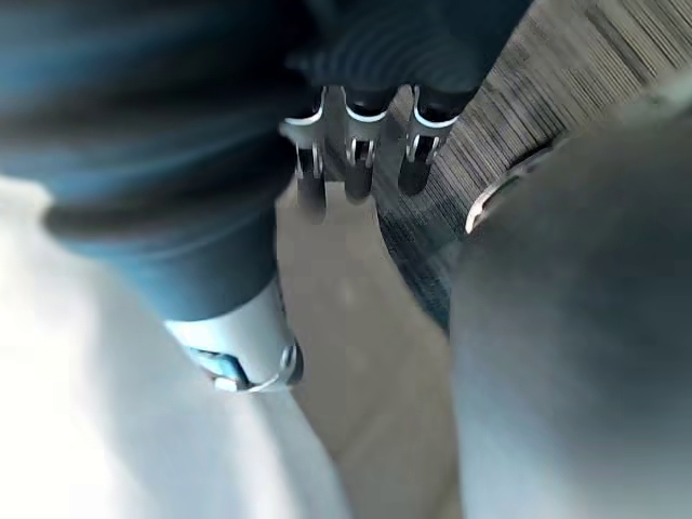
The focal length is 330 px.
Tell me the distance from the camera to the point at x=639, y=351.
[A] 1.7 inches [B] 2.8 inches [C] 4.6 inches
B
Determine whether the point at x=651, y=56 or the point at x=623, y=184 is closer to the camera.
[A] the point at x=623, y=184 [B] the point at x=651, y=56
A
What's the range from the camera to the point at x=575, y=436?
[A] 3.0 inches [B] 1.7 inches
A
